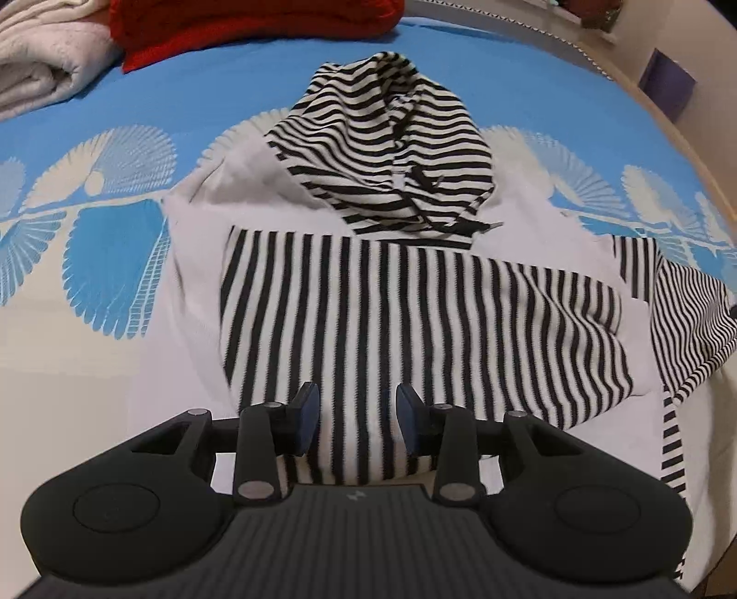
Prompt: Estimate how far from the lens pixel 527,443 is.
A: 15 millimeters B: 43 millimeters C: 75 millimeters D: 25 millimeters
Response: C

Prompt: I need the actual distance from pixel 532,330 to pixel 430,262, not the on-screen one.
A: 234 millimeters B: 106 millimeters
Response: B

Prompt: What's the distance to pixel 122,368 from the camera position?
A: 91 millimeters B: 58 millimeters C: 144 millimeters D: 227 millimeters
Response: D

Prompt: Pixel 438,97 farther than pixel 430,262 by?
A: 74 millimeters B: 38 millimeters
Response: A

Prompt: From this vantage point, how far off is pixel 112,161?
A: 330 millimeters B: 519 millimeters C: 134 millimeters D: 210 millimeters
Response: A

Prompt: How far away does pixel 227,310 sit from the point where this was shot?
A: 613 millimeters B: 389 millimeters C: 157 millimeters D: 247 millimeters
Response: D

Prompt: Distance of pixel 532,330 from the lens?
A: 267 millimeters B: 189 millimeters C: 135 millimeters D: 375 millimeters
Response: A

